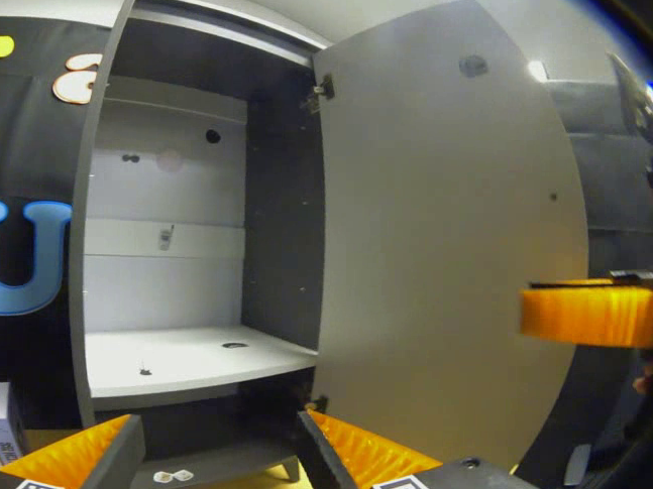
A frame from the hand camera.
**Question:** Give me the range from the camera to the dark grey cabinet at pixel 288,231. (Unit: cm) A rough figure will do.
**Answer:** 60 centimetres.

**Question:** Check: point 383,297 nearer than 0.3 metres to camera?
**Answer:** No.

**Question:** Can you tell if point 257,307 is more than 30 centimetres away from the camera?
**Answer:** Yes.

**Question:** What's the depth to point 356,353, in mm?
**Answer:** 441 millimetres.

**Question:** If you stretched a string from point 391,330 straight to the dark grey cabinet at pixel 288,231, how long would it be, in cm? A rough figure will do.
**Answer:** 29 centimetres.

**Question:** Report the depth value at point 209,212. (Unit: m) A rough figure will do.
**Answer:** 0.66 metres.

